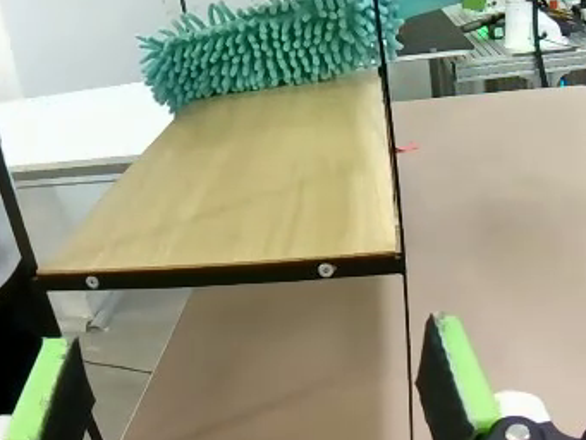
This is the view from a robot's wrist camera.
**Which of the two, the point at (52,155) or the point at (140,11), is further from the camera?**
point at (140,11)

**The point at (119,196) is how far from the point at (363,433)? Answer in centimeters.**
23.2

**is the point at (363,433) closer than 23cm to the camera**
no

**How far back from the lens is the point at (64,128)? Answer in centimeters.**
125.4

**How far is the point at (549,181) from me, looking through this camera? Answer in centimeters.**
70.8

